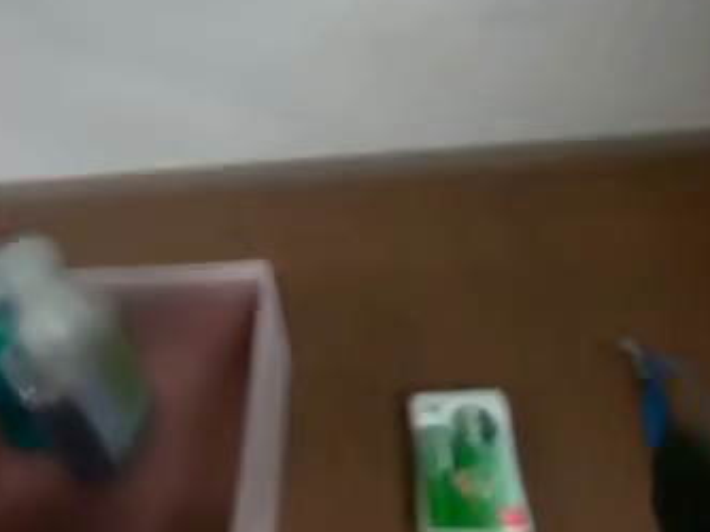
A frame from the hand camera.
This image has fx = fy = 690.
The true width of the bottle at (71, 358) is 6.7 cm.
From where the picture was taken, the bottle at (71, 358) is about 37.9 cm away.
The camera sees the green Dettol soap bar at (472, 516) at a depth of 36.4 cm.
